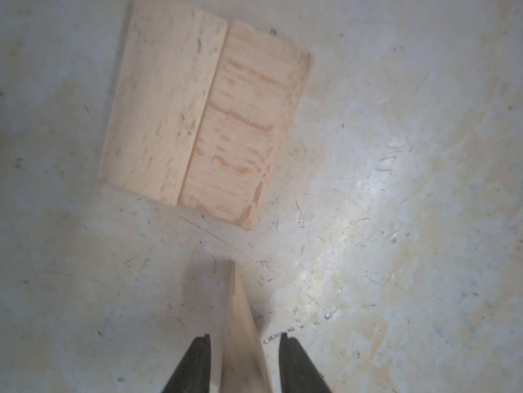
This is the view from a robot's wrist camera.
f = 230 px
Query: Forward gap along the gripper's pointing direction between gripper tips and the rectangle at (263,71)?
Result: 21mm
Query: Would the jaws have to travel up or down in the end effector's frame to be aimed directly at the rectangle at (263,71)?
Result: up
